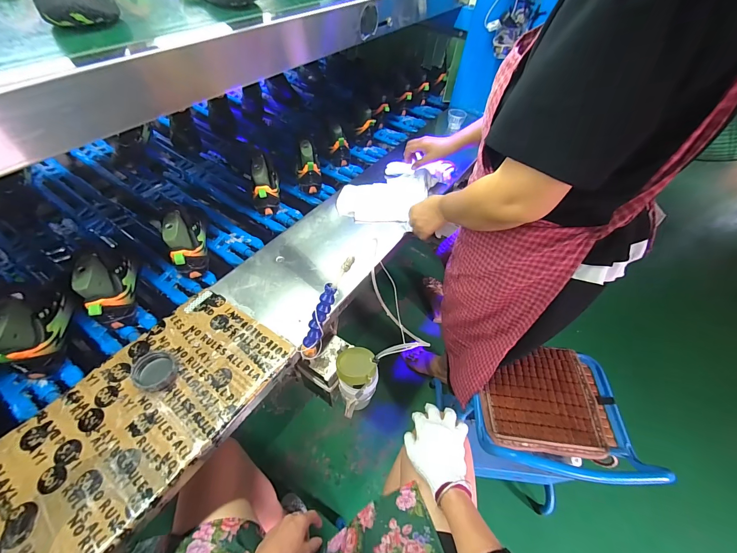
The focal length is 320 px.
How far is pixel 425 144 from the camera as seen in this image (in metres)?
0.813

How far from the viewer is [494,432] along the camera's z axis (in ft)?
2.447

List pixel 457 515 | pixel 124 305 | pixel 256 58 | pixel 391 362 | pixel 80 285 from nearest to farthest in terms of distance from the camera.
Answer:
pixel 457 515 → pixel 80 285 → pixel 124 305 → pixel 256 58 → pixel 391 362

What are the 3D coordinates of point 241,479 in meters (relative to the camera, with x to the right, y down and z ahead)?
(-0.242, 0.387, 0.604)

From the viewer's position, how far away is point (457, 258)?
0.758 meters

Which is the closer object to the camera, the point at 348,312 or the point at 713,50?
the point at 713,50

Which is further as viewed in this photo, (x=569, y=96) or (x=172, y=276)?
(x=172, y=276)

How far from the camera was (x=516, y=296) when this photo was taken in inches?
25.58

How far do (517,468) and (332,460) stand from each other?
1.927 feet

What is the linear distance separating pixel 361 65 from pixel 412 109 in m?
0.329

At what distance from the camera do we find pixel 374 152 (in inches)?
41.41

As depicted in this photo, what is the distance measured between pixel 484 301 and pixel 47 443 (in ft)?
2.566

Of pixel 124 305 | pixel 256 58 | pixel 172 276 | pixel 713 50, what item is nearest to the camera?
pixel 713 50

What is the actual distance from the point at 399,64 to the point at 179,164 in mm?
916

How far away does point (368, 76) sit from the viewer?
1352 millimetres

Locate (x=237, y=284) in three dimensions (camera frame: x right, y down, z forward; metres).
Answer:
(-0.271, 0.016, 0.654)

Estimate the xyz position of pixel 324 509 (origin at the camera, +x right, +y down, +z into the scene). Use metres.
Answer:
(-0.139, 0.745, 1.012)

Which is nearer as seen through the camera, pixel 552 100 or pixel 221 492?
pixel 552 100

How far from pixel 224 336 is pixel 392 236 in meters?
0.427

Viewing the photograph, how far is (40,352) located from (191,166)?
606 mm

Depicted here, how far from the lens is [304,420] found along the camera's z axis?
46.05 inches

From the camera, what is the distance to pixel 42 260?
2.288 feet

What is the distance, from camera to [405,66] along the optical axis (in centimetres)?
125.7
